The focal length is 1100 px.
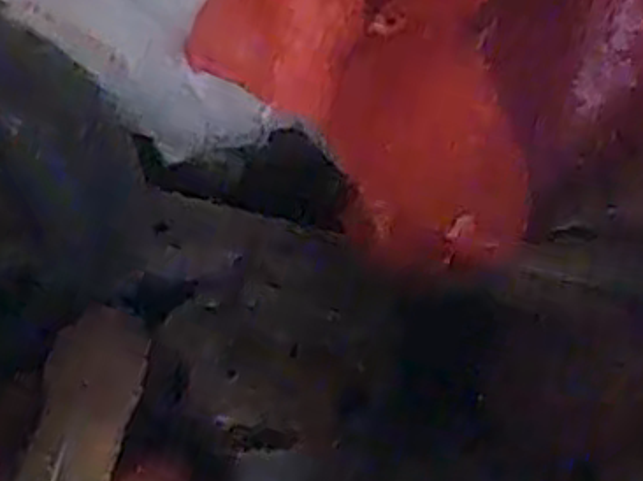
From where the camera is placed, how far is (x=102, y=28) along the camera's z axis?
1.632 meters

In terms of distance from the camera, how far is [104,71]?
163.9 centimetres

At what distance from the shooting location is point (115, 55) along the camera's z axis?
5.353 ft

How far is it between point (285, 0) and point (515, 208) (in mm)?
409

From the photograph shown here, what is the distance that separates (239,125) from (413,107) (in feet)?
0.876

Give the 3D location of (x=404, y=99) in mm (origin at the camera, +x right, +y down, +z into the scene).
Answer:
(110, -187, 1447)

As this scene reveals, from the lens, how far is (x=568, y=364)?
1498mm

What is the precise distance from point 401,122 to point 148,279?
417 millimetres

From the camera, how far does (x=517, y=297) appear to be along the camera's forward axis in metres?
1.500

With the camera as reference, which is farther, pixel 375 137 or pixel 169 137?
pixel 169 137

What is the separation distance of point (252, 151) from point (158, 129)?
0.500 feet

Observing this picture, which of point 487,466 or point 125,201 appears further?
point 125,201

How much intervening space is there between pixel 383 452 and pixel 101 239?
0.491m

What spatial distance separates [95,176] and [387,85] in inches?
18.95

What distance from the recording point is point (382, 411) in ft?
4.896

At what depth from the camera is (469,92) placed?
4.496 feet

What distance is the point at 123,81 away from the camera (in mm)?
1634

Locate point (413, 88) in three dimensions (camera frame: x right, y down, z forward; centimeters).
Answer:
(12.1, -20.0, 144.0)

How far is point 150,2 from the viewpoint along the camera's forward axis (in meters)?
1.590

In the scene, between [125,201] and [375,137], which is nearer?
[375,137]

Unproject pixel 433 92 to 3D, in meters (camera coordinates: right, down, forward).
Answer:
(0.145, -0.193, 1.420)
